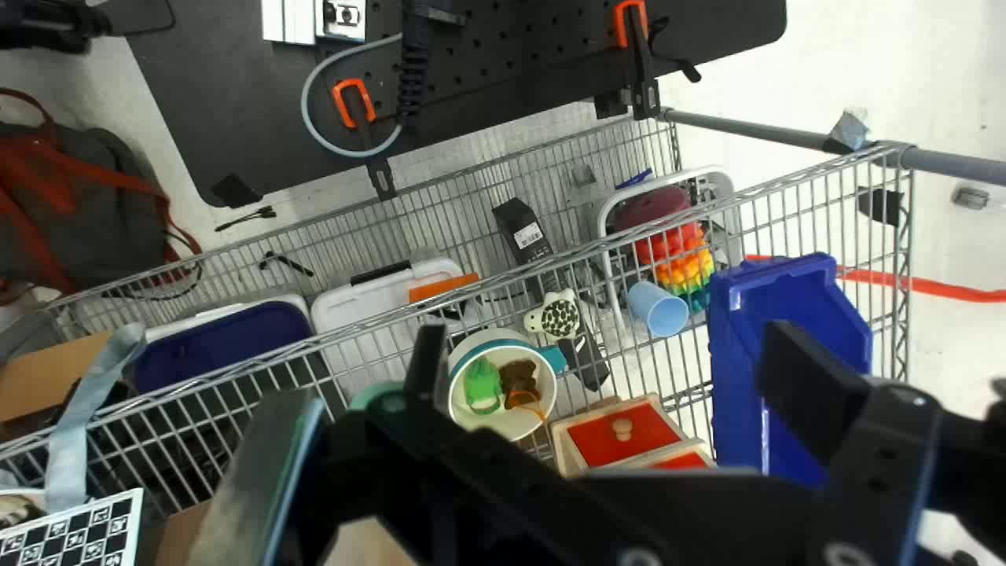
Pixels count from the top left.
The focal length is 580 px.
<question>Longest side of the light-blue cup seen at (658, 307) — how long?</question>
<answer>around 7.8 centimeters</answer>
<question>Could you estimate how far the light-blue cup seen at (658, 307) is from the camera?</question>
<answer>I'd say 67.8 centimeters.</answer>
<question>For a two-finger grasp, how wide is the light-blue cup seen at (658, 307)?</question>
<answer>4.5 centimeters wide.</answer>
